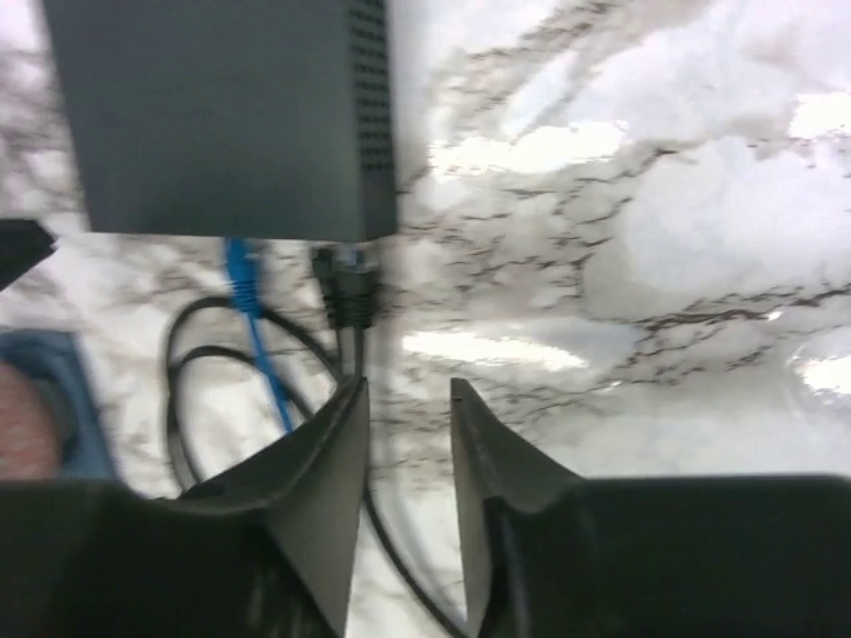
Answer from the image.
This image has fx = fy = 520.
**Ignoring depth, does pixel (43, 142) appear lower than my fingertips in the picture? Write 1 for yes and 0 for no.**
0.

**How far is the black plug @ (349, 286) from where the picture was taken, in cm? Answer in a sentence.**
The distance between the lens and the black plug @ (349, 286) is 19.0cm.

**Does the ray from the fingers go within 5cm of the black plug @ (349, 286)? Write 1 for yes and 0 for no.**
1

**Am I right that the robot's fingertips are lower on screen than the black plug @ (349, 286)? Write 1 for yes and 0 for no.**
1.

